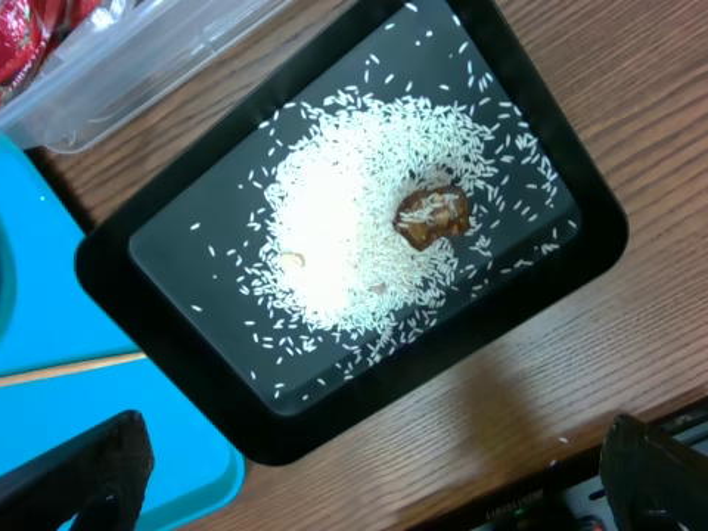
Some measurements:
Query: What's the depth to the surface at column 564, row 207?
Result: 28.1 cm
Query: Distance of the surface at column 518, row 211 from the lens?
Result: 28.3 cm
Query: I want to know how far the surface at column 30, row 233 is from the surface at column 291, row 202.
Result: 17.7 cm
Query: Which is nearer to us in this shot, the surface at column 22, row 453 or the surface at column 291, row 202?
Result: the surface at column 291, row 202
